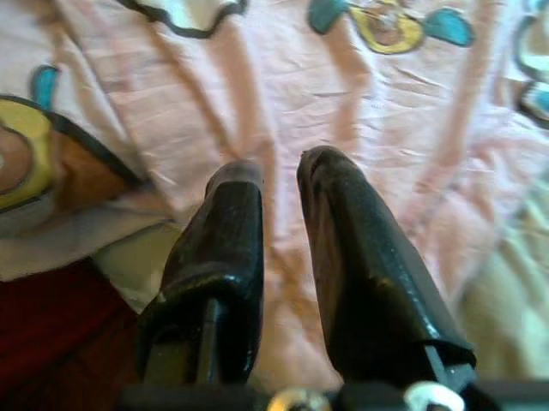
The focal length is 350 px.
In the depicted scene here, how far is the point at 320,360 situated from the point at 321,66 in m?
0.211

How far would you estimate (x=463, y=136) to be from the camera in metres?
0.247

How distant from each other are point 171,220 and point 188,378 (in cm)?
19.1

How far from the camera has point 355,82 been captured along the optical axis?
0.860 feet

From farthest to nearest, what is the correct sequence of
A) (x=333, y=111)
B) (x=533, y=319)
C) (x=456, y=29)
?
(x=456, y=29) > (x=333, y=111) > (x=533, y=319)

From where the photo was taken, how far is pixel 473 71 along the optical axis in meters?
0.273

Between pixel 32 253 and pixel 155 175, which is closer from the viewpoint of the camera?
pixel 155 175

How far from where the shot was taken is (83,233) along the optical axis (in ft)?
0.836

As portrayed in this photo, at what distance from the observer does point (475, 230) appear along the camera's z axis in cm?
21.2

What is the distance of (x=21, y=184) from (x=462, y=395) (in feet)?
0.791

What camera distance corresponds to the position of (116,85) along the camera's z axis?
21.8 centimetres

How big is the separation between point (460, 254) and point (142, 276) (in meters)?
0.224

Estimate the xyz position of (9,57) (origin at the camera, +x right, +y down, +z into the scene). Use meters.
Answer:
(-0.166, -0.091, 0.214)

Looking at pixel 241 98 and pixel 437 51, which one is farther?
pixel 437 51

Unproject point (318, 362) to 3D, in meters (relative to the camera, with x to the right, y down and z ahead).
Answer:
(0.026, 0.091, 0.192)

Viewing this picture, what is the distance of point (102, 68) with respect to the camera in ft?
0.720

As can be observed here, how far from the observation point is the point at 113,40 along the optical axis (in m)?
0.226

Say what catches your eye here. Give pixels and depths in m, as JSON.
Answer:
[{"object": "pink cloth", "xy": [283, 95], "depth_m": 0.242}]
